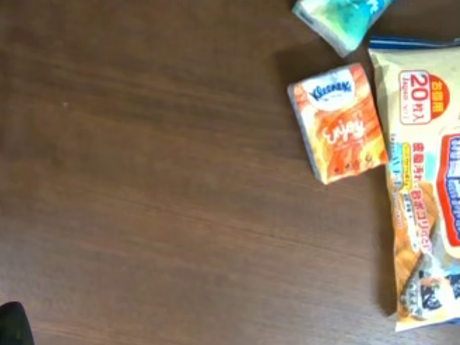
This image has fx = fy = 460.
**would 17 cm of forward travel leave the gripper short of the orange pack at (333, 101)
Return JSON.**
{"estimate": true}

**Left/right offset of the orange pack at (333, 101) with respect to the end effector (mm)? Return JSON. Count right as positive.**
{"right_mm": 51}

